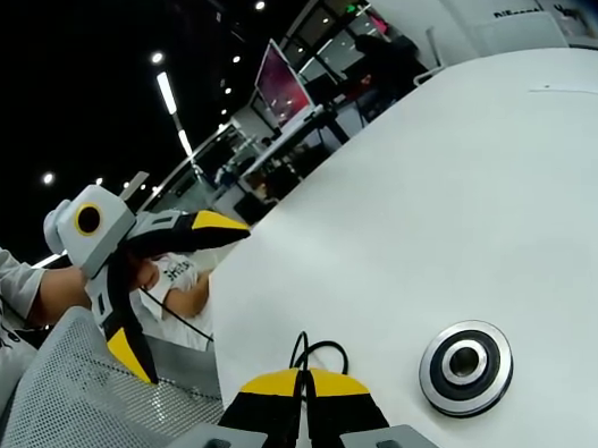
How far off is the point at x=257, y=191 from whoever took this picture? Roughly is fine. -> 3.7 m
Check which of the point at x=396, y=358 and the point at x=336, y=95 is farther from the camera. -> the point at x=336, y=95
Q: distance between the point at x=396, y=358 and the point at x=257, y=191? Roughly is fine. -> 3.7 m
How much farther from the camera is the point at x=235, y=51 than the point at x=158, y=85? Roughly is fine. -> 0.8 m
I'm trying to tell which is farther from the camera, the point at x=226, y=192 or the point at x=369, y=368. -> the point at x=226, y=192
